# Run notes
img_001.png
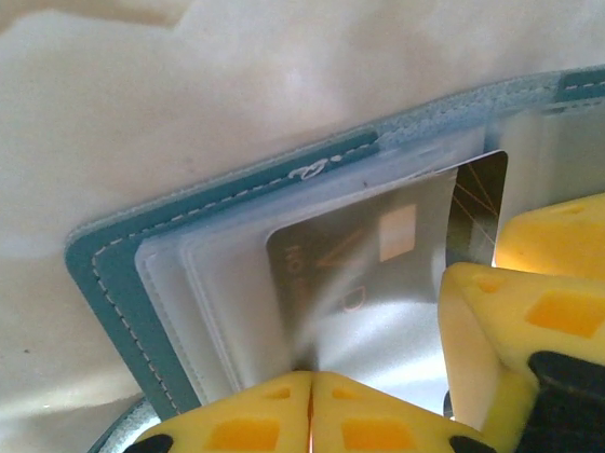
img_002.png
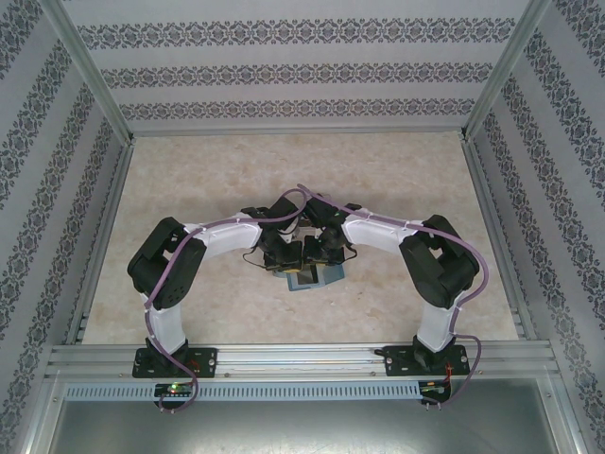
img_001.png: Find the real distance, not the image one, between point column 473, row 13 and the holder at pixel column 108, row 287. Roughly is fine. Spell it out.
eight centimetres
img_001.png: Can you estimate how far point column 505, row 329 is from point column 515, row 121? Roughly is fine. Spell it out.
five centimetres
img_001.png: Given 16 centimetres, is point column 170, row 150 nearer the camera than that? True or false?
true
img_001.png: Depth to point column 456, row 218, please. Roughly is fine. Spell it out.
nine centimetres
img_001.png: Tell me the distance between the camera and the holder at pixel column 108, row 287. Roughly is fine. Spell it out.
seven centimetres
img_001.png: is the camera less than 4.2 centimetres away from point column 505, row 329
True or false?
false
